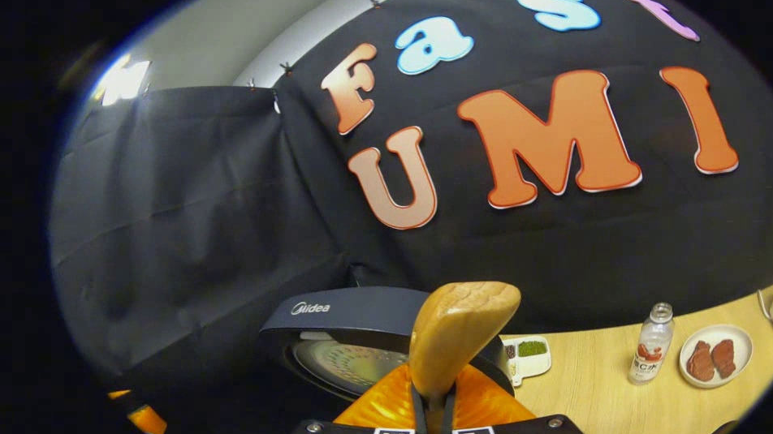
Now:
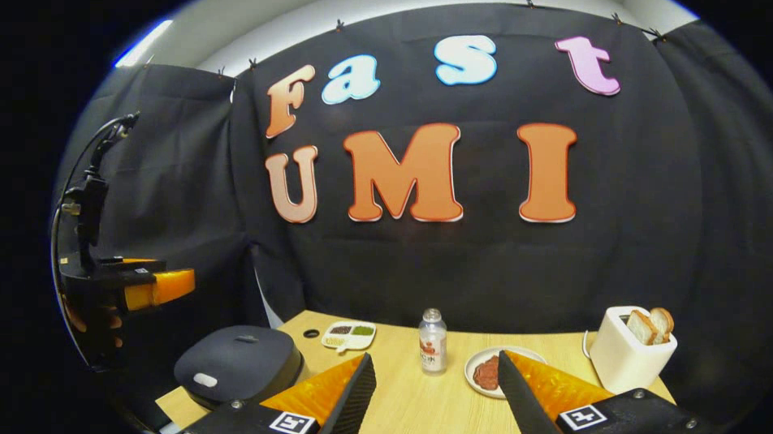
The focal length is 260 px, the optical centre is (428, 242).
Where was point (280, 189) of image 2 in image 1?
[378, 192]
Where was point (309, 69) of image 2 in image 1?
[366, 47]
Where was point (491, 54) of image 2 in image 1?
[580, 2]
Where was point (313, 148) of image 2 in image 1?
[414, 129]
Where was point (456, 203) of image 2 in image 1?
[631, 162]
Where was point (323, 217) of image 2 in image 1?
[448, 213]
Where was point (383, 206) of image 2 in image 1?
[537, 182]
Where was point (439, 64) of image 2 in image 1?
[535, 12]
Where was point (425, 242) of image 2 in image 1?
[595, 220]
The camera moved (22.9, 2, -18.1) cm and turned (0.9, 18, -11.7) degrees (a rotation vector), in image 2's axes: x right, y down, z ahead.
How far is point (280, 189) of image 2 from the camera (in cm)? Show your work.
Same point in image 1: (378, 192)
Lens distortion: too large to triangulate
Depth by eye ≈ 84.4 cm
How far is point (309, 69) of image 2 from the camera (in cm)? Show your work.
Same point in image 1: (366, 47)
Lens distortion: too large to triangulate
Depth by eye ≈ 68.3 cm
